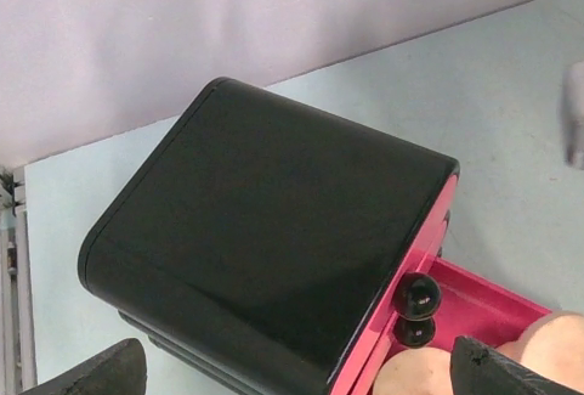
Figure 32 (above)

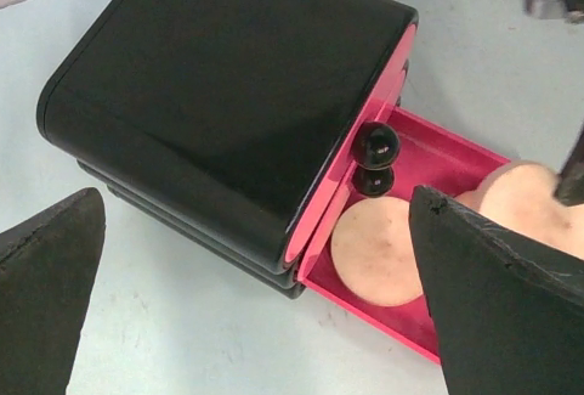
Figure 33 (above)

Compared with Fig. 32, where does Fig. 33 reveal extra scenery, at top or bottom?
bottom
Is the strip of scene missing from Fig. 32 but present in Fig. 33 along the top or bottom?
bottom
